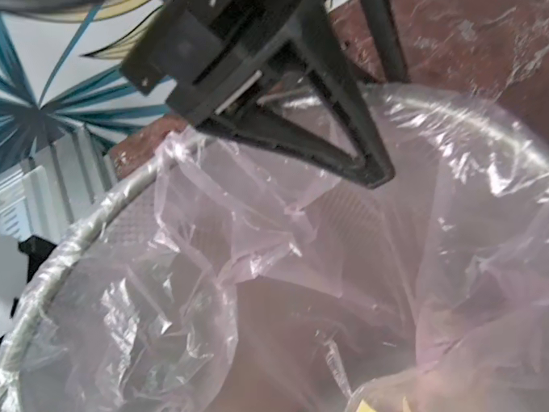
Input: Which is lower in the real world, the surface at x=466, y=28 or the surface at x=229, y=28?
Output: surface at x=466, y=28
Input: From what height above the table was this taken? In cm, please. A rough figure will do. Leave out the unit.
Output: 43
